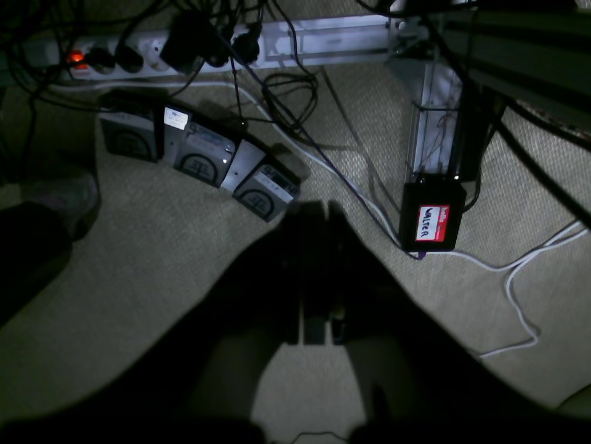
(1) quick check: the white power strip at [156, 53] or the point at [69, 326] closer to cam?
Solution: the white power strip at [156, 53]
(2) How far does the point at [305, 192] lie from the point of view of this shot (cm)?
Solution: roughly 64.6 centimetres
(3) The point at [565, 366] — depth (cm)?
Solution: roughly 90.0 centimetres
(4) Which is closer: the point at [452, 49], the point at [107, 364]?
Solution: the point at [452, 49]
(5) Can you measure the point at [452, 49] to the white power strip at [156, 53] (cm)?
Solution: roughly 36.2 centimetres
